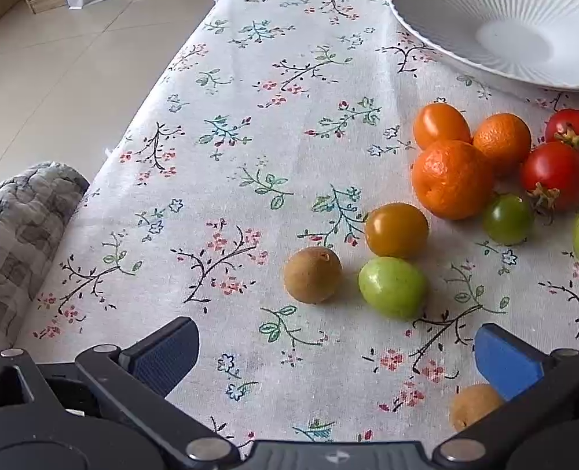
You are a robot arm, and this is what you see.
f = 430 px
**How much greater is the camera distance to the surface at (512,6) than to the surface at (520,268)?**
10.5 cm

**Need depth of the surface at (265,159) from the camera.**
26.4 cm

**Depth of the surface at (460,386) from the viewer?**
17.3 cm

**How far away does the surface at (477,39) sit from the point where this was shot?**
28.9 cm

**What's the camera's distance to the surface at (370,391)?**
18.0 cm

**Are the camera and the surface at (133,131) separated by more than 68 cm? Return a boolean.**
false

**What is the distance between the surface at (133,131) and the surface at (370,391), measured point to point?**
24.5 cm

